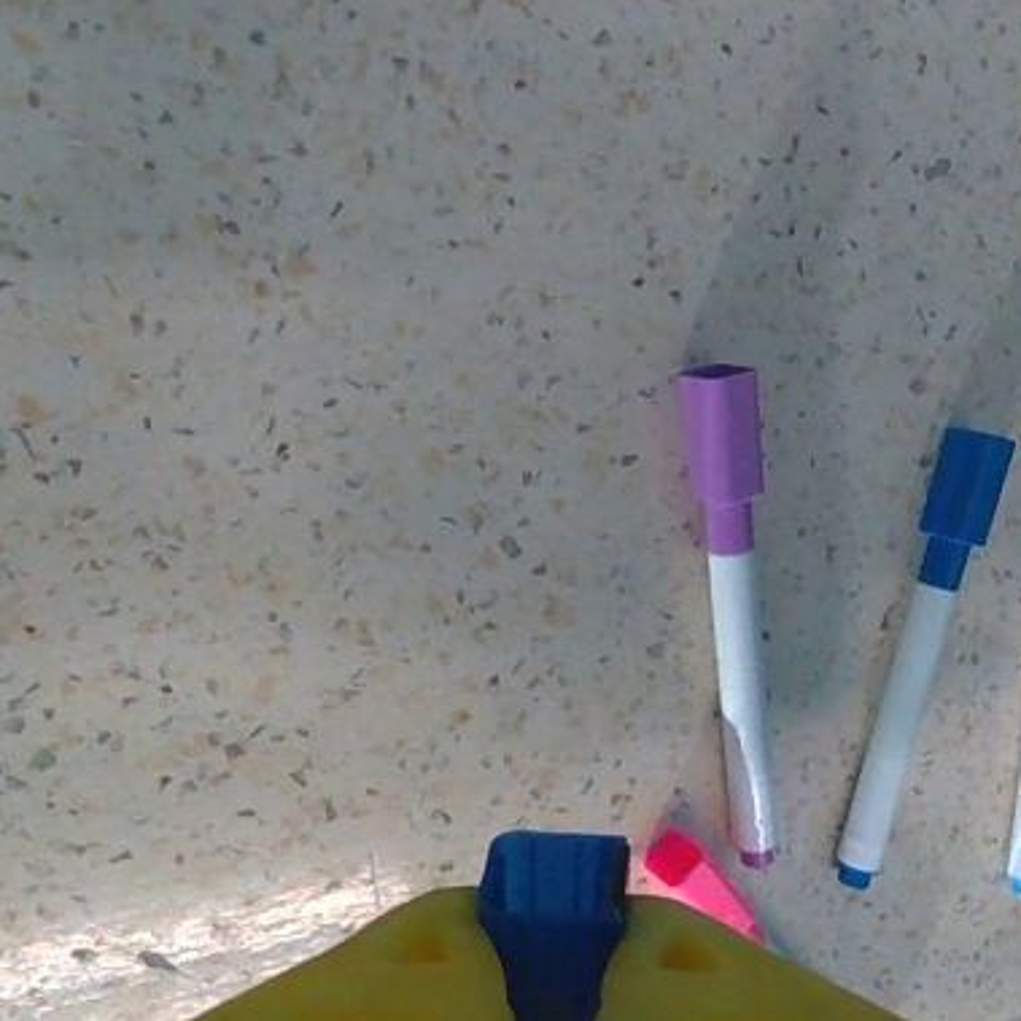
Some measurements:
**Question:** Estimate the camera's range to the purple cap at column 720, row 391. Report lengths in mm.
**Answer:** 188 millimeters

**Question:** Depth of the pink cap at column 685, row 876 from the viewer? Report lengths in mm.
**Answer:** 216 millimeters

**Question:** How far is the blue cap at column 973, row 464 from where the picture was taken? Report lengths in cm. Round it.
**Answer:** 23 centimeters

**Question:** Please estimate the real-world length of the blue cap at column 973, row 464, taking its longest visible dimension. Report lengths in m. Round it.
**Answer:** 0.03 meters

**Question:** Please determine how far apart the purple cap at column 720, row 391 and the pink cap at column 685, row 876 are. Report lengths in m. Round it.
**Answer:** 0.10 meters

